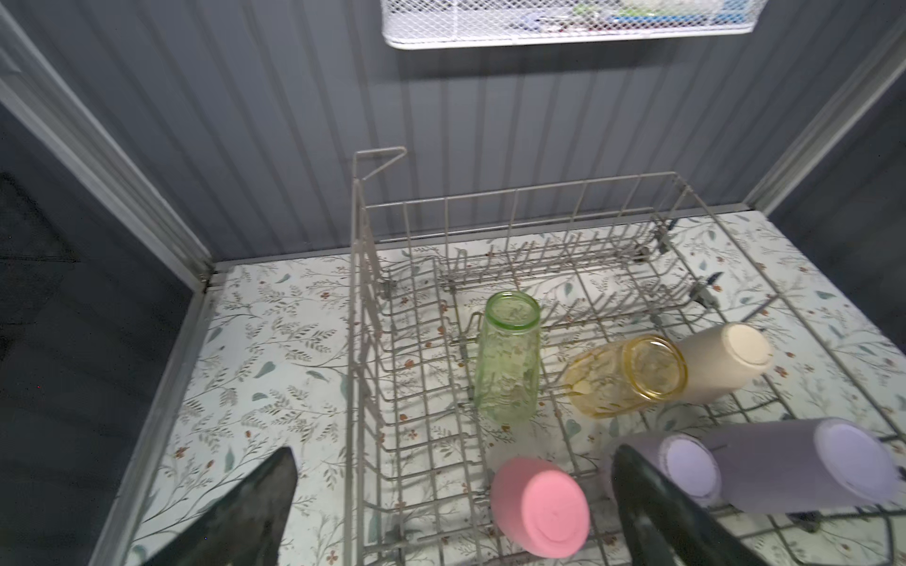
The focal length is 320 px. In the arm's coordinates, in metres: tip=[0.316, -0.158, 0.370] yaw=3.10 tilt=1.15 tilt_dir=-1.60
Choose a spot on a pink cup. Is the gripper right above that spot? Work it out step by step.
Pink cup: pixel (539, 505)
Going straight down, the gripper lands at: (454, 537)
Offset right in the picture: about 0.072 m
Offset up in the picture: about 0.013 m
Picture right, in the arm's axes = (cos(yaw), sin(yaw)) = (cos(3.10), sin(3.10)) = (-0.999, 0.042)
Picture up, in the arm's axes = (-sin(yaw), cos(yaw)) = (-0.042, -0.999)
Move = offset right * picture right + offset up * picture up = 0.072 * (-0.999, 0.042) + 0.013 * (-0.042, -0.999) = (-0.072, -0.010) m
New position = tip + move = (0.316, -0.158) + (-0.072, -0.010) = (0.244, -0.168) m
Length of the move = sqrt((-0.072)^2 + (-0.010)^2) = 0.073 m
Lined up (within 0.02 m)? 0.073 >= 0.02, so no
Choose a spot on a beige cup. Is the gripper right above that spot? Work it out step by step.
Beige cup: pixel (728, 354)
Going straight down, the gripper lands at: (454, 537)
Offset right in the picture: about 0.300 m
Offset up in the picture: about 0.141 m
Picture right, in the arm's axes = (cos(yaw), sin(yaw)) = (cos(3.10), sin(3.10)) = (-0.999, 0.042)
Picture up, in the arm's axes = (-sin(yaw), cos(yaw)) = (-0.042, -0.999)
Move = offset right * picture right + offset up * picture up = 0.300 * (-0.999, 0.042) + 0.141 * (-0.042, -0.999) = (-0.306, -0.128) m
New position = tip + move = (0.316, -0.158) + (-0.306, -0.128) = (0.010, -0.286) m
Length of the move = sqrt((-0.306)^2 + (-0.128)^2) = 0.332 m
Lined up (within 0.02 m)? 0.332 >= 0.02, so no
